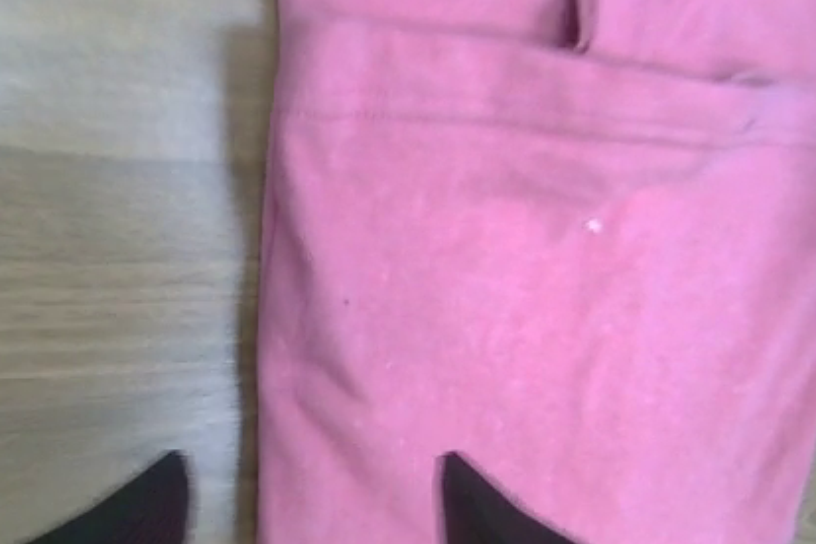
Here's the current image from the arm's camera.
(1) Is the pink cloth @ (x=576, y=170) leftwards compared to the claw? (Y/N)
Solution: N.
(2) Quick check: fingertips to the pink cloth @ (x=576, y=170), along the approach axis, how far?
Solution: Roughly 11.9 centimetres.
